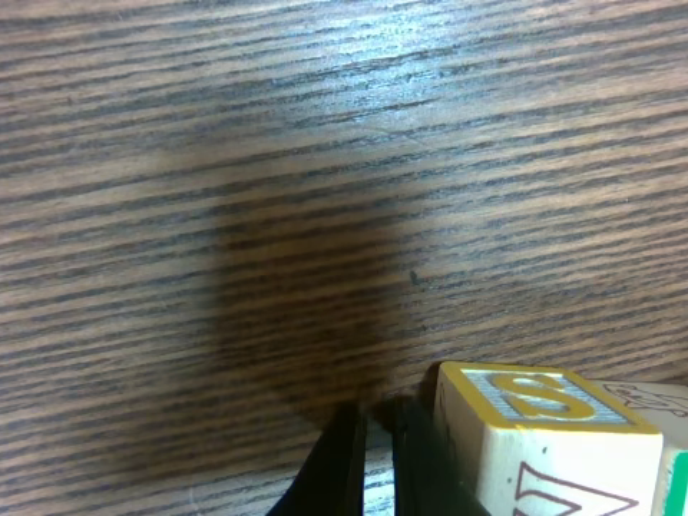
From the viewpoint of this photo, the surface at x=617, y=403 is 8 cm away.
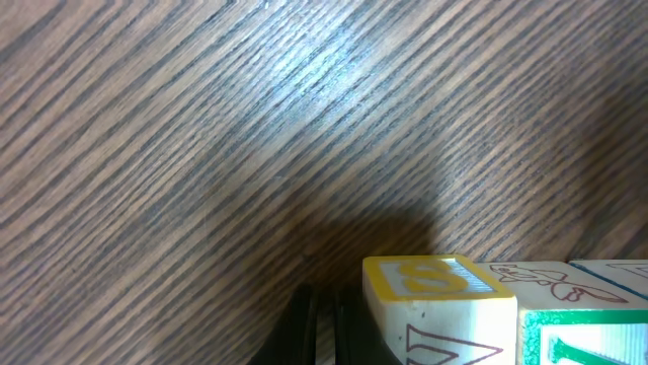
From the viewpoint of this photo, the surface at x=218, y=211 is 10 cm away.
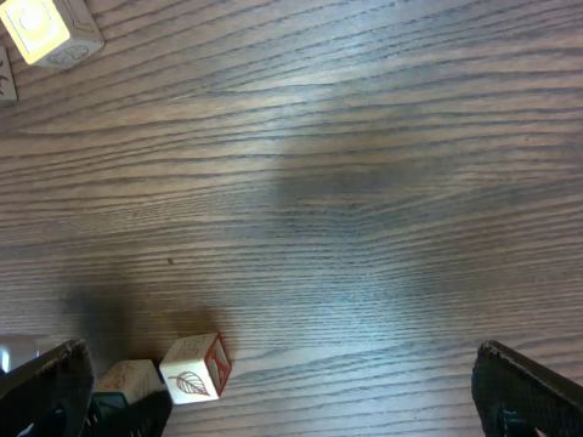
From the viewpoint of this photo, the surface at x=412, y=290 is 23 cm away.
